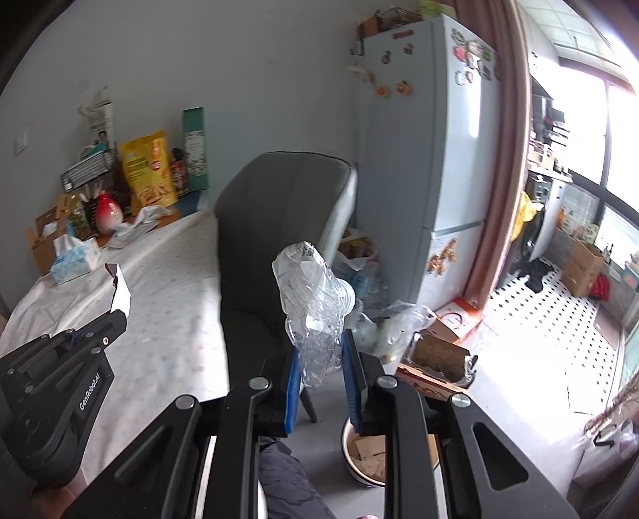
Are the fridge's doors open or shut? The fridge's doors are shut.
distance camera the fridge seen at column 431, row 160
Measure in centimeters. Return JSON. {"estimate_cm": 74.8}
Depth estimate for the round bowl-like bin seen at column 360, row 459, please. Measure in centimeters. Return JSON. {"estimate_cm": 56.9}
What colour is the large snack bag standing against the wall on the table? Yellow
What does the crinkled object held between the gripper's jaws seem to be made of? It seems to be made of thin clear plastic.
Need the closer of the spot at pixel column 431, row 304 and the plastic bag seen at column 391, row 323 to the camera. Return JSON. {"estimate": "plastic bag seen at column 391, row 323"}
camera to the spot at pixel column 367, row 419 distance pls
Measure in centimeters. Return JSON. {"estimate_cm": 6.3}
